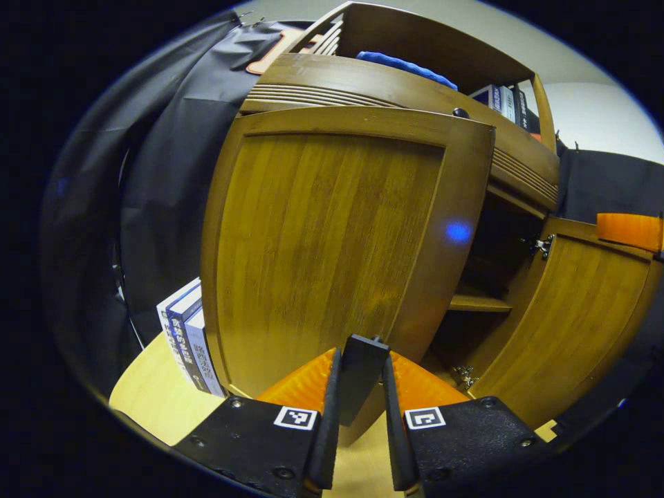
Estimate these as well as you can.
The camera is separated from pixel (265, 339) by 200 millimeters.
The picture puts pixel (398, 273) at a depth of 131 millimeters.
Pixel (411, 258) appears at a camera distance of 126 millimeters.
